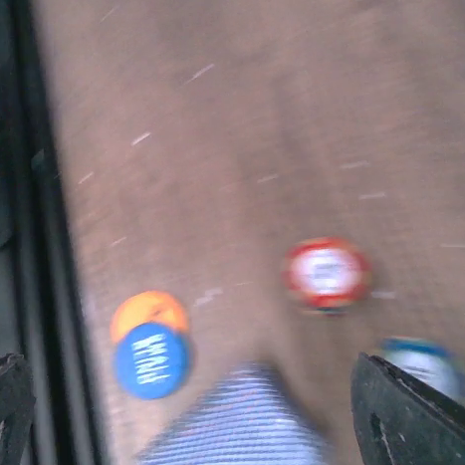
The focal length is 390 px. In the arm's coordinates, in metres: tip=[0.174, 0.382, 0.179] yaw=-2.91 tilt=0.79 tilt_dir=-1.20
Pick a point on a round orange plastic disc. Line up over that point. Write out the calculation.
Round orange plastic disc: at (152, 306)
Where the gripper would land: (226, 377)
Offset right in the image ≈ -0.051 m
Offset up in the image ≈ 0.047 m
Image right, in the arm's axes = (cos(yaw), sin(yaw)) = (cos(-2.91), sin(-2.91)) = (-0.973, -0.230)
Image up, in the arm's axes = (-sin(yaw), cos(yaw)) = (0.230, -0.973)
Move = offset right × image right + offset up × image up = -0.051 × (-0.973, -0.230) + 0.047 × (0.230, -0.973) = (0.060, -0.034) m
New position = tip + move = (0.174, 0.382) + (0.060, -0.034) = (0.234, 0.348) m
Length of the move = √(0.060² + (-0.034)²) = 0.069 m
Lined up already (within 0.02 m)? 0.069 ≥ 0.02, so no
